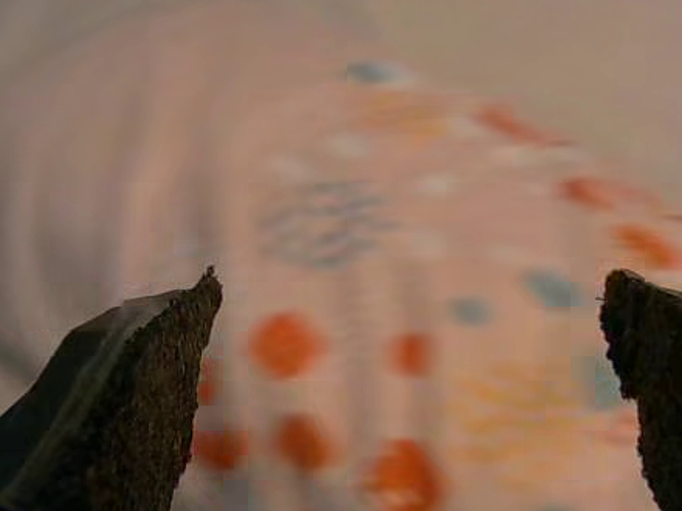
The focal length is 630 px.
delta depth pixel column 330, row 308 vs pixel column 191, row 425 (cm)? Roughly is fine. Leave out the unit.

19

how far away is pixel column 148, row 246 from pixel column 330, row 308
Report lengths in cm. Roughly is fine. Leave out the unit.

9

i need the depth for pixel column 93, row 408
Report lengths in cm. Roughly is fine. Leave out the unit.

7

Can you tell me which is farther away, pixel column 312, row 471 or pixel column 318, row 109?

pixel column 318, row 109

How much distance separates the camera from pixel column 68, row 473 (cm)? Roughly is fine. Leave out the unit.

6

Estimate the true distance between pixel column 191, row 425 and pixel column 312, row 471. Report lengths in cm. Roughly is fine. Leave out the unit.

18

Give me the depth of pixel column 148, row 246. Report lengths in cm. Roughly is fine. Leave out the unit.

30

